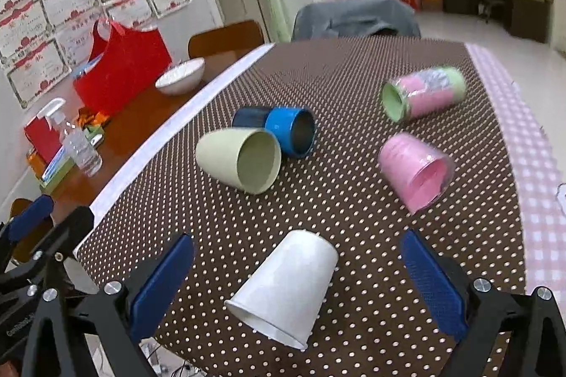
In a mirrored, selfie-style preview of this shot, which way from the white cup near 280,301 is the pink cup near 416,168: right or left?
left
In 'the white cup near 280,301 is ___ the camera than the pale green cup near 223,155', which phrase, farther from or closer to, would make the sentence right?
closer to
For someone standing in front of the camera and facing it, is the pink cup near 416,168 to their right or left?
left
